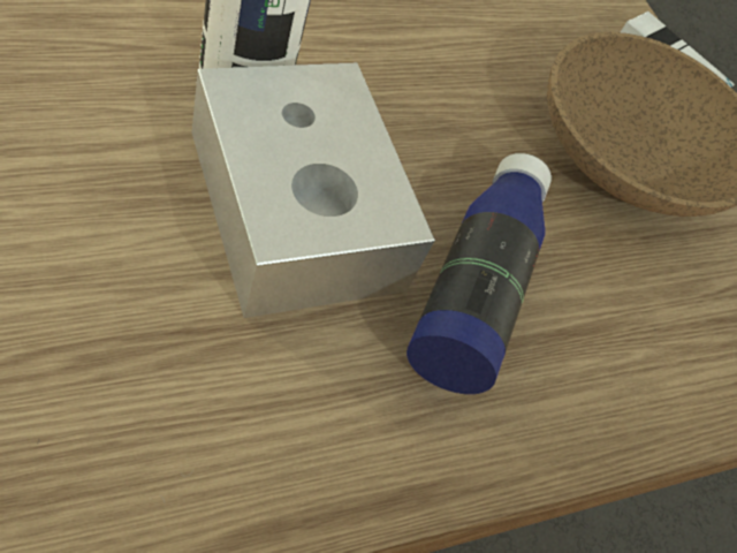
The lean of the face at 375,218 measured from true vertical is 90 degrees.
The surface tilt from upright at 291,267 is 0 degrees.
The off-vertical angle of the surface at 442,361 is 0 degrees.
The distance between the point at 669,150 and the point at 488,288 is 8.9in.
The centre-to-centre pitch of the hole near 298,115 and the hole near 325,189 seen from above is 1.8in.
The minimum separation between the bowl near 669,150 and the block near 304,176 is 4.5in.
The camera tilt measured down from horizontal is 54 degrees.
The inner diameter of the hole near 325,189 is 1.2in.
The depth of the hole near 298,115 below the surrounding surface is 0.4in.
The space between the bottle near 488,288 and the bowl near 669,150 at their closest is 1.0in.
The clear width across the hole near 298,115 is 0.7in.
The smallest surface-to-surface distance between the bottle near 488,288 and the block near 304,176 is 0.4in.
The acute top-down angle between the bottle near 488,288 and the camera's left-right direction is 68 degrees.
